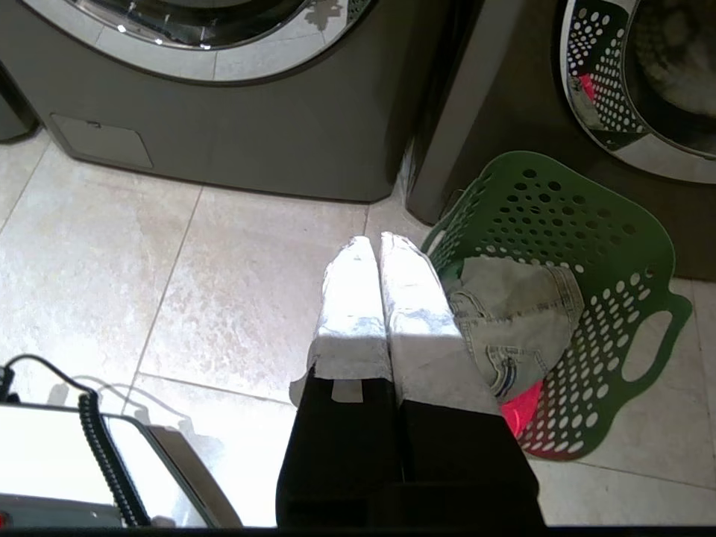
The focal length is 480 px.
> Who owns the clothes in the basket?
I can't tell from the photo who owns them.
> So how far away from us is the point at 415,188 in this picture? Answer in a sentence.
As far as I can tell, the point at 415,188 is 92 cm from the camera.
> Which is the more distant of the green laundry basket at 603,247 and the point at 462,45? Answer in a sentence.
As for the green laundry basket at 603,247 and the point at 462,45, the farther away is the green laundry basket at 603,247.
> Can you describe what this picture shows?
A two-fingered gripper with silvery tips points down at a tiled floor, with a green basket of clothes to the right and two dark front-loading machines behind.
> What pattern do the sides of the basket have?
The sides of the basket are covered in rows of rounded holes.
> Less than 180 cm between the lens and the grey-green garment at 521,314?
Yes.
